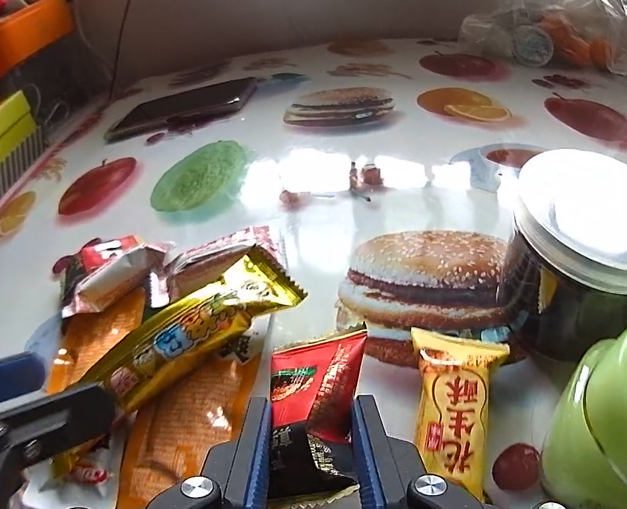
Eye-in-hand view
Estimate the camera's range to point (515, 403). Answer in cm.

About 13.4 centimetres

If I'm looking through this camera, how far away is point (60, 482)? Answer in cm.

About 13.1 centimetres

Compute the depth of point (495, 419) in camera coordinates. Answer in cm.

About 13.1 centimetres

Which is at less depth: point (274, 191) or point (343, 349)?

Point (343, 349)

